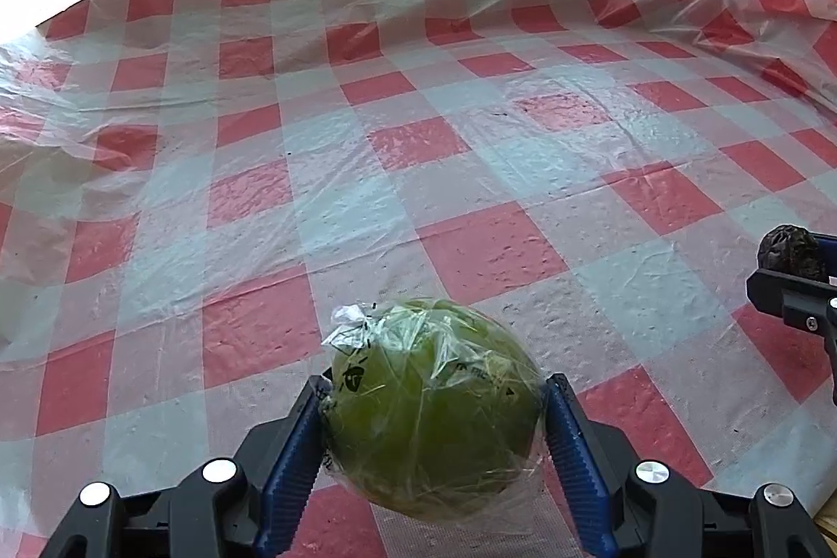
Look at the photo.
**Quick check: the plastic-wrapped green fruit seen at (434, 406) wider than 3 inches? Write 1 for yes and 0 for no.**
0

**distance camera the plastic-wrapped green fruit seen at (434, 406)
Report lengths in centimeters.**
9.2 centimeters, roughly.

